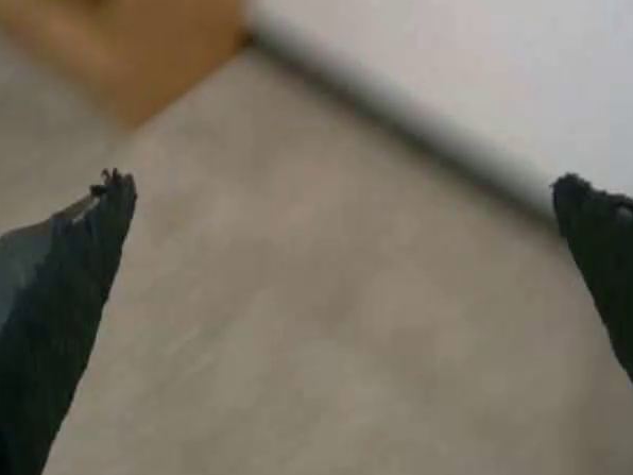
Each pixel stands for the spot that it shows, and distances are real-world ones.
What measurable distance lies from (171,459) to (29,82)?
21.04 inches

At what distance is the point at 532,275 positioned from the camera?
31.91 inches

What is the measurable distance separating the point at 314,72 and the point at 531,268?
18.70 inches

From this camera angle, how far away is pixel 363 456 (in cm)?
57.9

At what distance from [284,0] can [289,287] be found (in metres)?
0.452

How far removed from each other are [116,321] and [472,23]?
1.971 ft

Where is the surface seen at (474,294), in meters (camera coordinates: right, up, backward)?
(0.227, -0.061, -0.758)

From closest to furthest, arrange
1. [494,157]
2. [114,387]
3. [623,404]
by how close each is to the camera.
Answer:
[114,387] < [623,404] < [494,157]

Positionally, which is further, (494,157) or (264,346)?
(494,157)

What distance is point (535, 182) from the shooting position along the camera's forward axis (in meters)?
0.848

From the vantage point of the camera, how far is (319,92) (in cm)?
97.4

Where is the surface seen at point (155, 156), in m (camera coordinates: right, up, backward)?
(-0.241, 0.092, -0.773)

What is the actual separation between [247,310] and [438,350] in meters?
0.248

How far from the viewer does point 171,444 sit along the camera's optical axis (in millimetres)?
538

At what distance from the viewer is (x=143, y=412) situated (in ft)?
1.804

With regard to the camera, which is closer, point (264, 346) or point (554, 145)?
point (264, 346)

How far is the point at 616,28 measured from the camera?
707 millimetres

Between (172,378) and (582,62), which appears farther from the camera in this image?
(582,62)

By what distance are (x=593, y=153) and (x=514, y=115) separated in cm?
12.0

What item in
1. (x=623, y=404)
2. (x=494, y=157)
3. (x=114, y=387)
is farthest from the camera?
(x=494, y=157)

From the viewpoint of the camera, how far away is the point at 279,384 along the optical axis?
60.6 cm

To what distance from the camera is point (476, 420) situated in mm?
639

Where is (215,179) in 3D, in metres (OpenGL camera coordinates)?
(-0.151, 0.066, -0.776)
